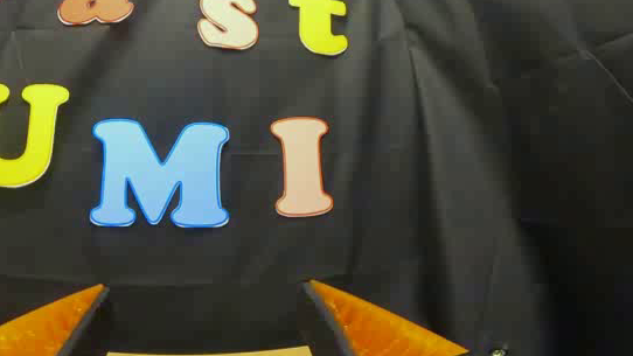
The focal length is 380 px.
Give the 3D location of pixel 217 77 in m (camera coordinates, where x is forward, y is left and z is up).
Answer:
(0.997, 0.271, 0.320)

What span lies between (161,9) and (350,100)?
0.659m

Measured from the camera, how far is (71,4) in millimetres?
802

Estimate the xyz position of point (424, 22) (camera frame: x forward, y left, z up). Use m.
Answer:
(1.221, -0.427, 0.601)

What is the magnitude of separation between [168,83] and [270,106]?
29.6 cm

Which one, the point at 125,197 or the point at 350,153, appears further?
the point at 350,153

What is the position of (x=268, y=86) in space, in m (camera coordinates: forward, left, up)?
(1.049, 0.134, 0.296)

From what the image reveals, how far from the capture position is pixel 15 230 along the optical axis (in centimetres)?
72.2

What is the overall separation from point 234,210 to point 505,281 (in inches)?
29.91

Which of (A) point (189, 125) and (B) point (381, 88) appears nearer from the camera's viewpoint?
(A) point (189, 125)

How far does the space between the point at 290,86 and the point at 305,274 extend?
0.608 m

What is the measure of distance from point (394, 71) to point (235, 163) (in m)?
0.640

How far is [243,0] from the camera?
1.060m

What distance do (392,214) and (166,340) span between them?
735 millimetres

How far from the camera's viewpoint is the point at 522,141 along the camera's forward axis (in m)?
0.895

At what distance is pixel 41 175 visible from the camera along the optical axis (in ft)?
2.510

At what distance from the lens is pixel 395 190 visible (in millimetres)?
1109

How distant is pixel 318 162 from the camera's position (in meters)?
1.066

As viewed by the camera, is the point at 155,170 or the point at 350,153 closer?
the point at 155,170

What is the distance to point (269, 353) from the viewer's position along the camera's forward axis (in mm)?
805

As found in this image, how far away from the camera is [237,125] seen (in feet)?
3.278
